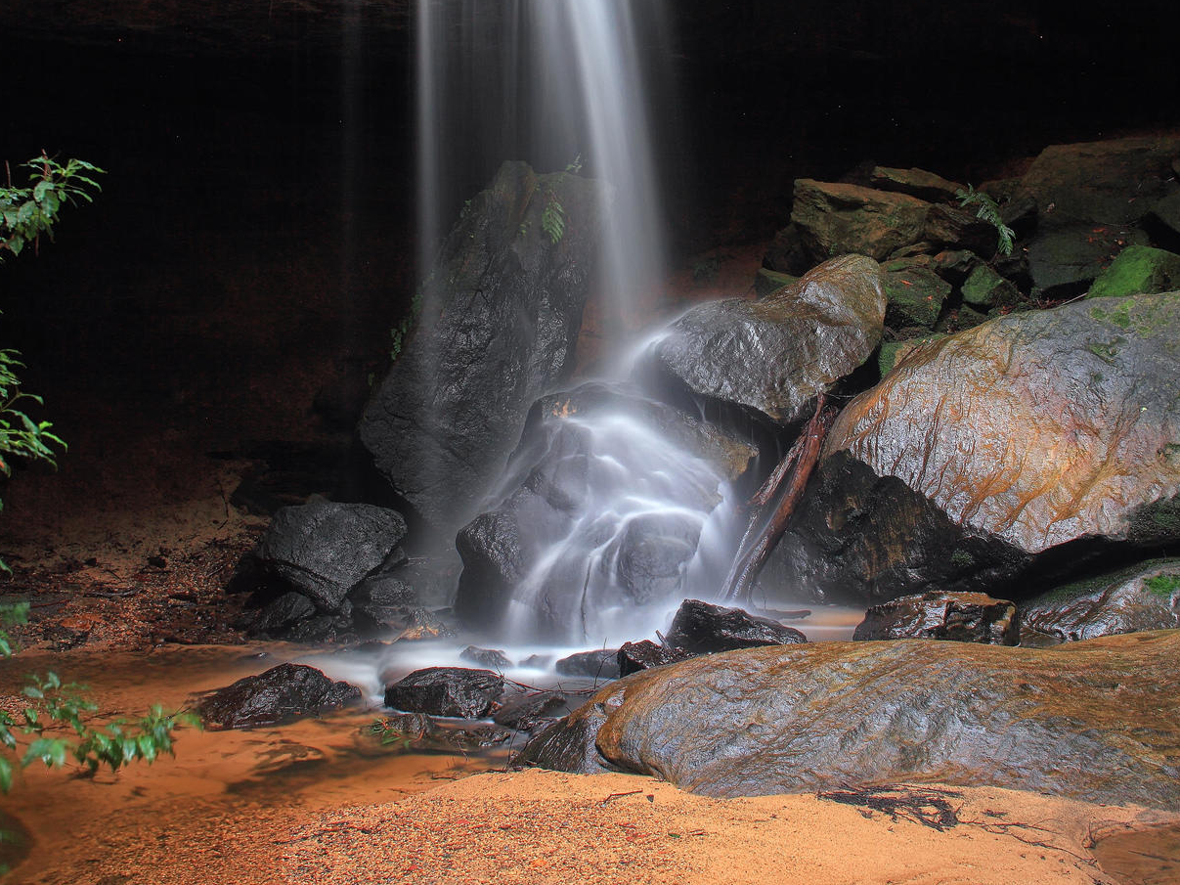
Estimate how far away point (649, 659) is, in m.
6.516
